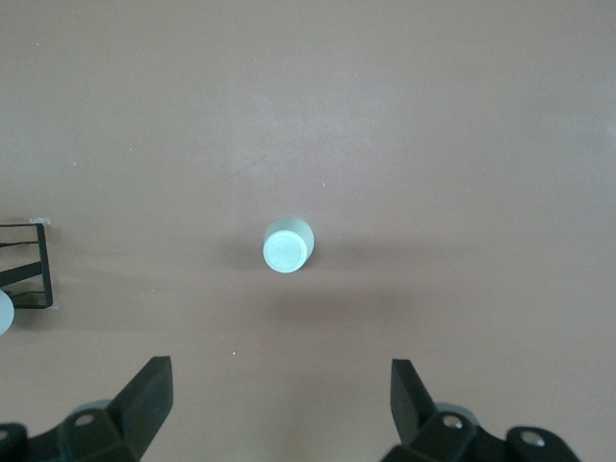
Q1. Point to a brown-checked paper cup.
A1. There isn't a brown-checked paper cup in this view.

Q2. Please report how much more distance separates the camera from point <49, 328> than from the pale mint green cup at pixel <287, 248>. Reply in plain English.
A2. About 0.107 meters.

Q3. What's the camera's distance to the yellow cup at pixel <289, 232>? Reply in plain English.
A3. No yellow cup in view, so I can't say.

